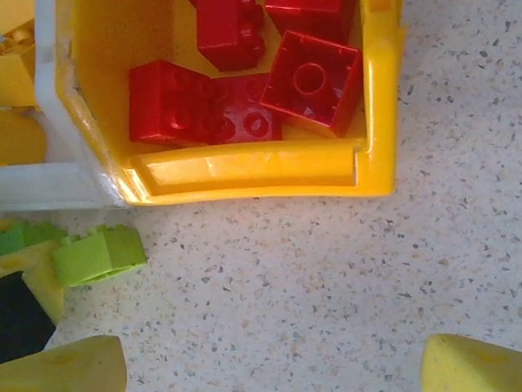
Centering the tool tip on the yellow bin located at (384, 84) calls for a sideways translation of 36mm right.
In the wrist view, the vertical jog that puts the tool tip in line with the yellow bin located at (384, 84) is 40mm up.
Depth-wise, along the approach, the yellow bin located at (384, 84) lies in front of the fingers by 73mm.
